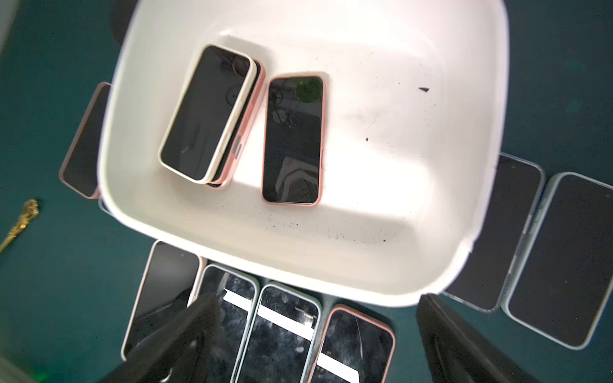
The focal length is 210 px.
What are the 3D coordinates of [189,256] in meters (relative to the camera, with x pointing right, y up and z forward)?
(-0.157, -0.083, 0.275)

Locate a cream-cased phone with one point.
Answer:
[206, 112]

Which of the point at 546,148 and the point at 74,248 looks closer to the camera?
the point at 546,148

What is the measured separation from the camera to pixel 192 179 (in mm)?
245

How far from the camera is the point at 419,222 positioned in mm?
233

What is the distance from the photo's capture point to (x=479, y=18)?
0.656ft

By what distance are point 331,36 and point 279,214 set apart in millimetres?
220

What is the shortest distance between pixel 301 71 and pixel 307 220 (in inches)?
6.94

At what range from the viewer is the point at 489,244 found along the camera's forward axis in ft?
0.743

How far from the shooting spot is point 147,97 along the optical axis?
23.6 cm

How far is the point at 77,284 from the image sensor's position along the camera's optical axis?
0.997ft

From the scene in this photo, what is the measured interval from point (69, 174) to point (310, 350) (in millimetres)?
416

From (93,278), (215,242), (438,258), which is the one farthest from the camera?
(93,278)

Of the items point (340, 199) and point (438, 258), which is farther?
point (340, 199)

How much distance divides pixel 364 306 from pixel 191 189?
250 millimetres

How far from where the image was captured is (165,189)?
0.265m

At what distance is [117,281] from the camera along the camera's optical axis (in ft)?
0.963

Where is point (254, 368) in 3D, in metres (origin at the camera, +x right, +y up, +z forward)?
(-0.067, -0.198, 0.251)
